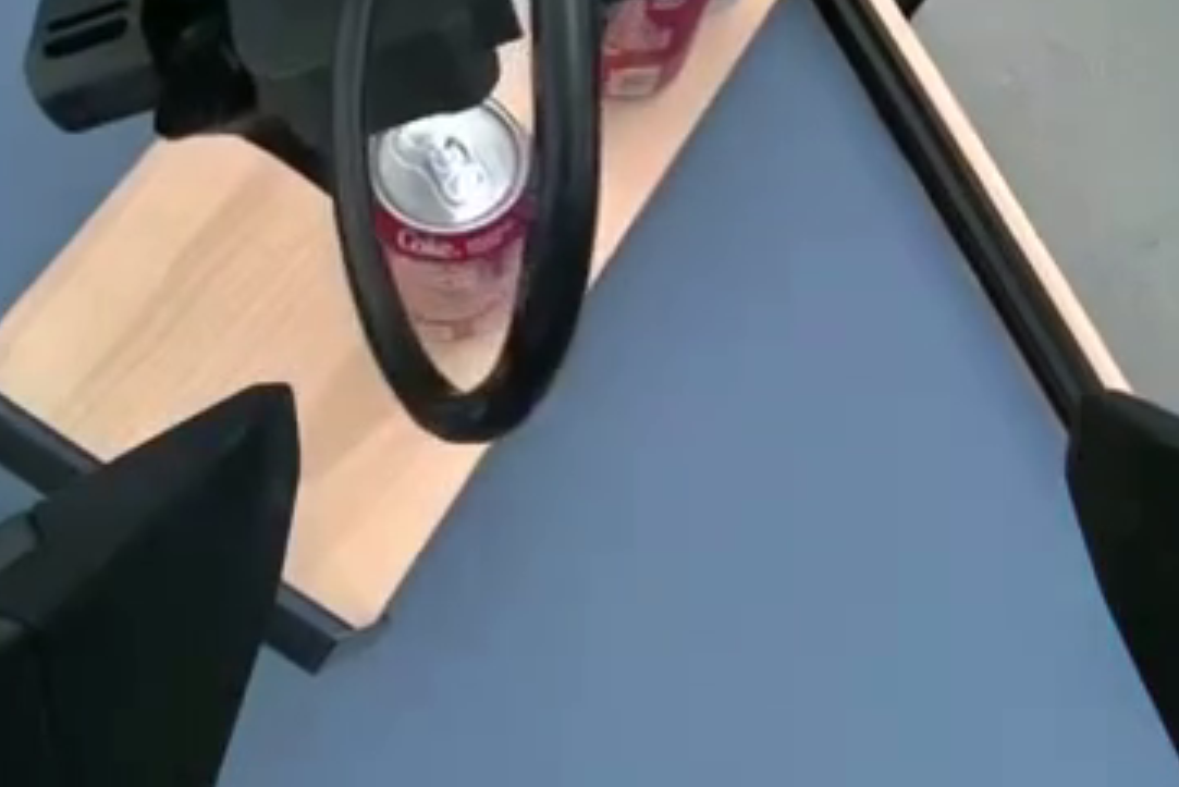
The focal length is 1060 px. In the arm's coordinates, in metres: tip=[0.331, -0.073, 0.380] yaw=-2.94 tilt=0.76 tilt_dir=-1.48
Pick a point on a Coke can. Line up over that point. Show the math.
Coke can: pixel (449, 204)
Where the gripper would land: (530, 633)
Gap right in the image ≈ -0.038 m
Gap up in the image ≈ 0.126 m
Image right, in the arm's axes = (cos(yaw), sin(yaw)) = (cos(-2.94), sin(-2.94)) = (-0.980, -0.200)
Image up, in the arm's axes = (-sin(yaw), cos(yaw)) = (0.200, -0.980)
Move = gap right · image right + gap up · image up = -0.038 · (-0.980, -0.200) + 0.126 · (0.200, -0.980) = (0.062, -0.116) m
Target = tip + move = (0.331, -0.073) + (0.062, -0.116) = (0.393, -0.189) m
Distance to move = √(0.062² + (-0.116)²) = 0.132 m
Already lined up (within 0.02 m)? 0.132 ≥ 0.02, so no
